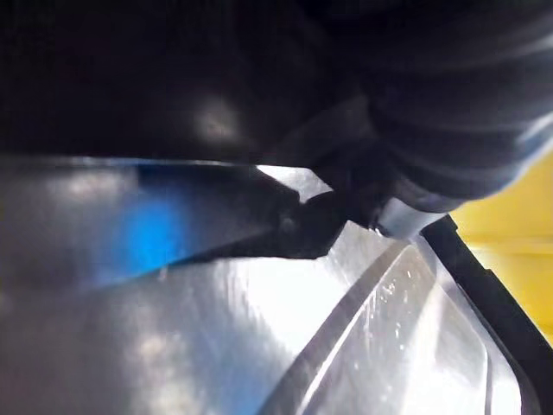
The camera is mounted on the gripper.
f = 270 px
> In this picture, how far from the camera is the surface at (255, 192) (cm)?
Close to 7.4 cm.
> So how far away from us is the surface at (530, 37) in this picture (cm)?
Somewhere near 3.7 cm.
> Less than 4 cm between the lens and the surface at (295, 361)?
Nope
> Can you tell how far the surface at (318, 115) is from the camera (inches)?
Roughly 2.6 in.
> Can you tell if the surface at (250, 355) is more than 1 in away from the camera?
Yep
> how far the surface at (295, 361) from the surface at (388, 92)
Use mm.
64 mm
